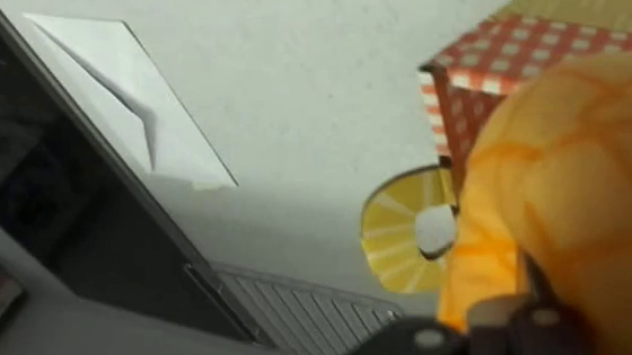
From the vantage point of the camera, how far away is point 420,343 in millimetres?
117

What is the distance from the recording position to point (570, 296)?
0.13 metres

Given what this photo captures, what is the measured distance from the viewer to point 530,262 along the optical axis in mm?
140

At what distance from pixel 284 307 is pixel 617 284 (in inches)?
26.84

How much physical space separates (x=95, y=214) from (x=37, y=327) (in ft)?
1.11

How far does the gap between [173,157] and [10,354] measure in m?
0.57

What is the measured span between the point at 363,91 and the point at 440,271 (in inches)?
5.91

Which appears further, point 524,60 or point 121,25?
point 121,25

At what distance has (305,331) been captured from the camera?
2.695 feet

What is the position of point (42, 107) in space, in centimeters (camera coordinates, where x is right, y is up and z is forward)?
(-21.4, 5.6, 69.9)

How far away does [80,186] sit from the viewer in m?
0.80

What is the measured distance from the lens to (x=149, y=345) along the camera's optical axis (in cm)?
101.1

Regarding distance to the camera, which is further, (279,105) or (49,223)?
(49,223)

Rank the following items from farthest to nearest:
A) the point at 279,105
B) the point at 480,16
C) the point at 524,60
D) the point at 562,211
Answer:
the point at 279,105
the point at 480,16
the point at 524,60
the point at 562,211

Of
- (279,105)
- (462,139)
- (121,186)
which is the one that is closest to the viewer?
(462,139)

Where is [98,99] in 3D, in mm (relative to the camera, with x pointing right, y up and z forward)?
(-158, 58, 643)

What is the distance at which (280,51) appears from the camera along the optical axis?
0.49 metres

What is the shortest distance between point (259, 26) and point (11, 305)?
79.9cm

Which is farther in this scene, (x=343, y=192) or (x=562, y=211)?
(x=343, y=192)

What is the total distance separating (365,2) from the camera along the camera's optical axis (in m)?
0.42

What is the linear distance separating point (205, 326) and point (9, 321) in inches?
12.70

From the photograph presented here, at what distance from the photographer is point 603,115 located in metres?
0.14

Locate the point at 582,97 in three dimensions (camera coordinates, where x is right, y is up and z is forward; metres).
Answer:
(0.047, 0.014, 0.142)
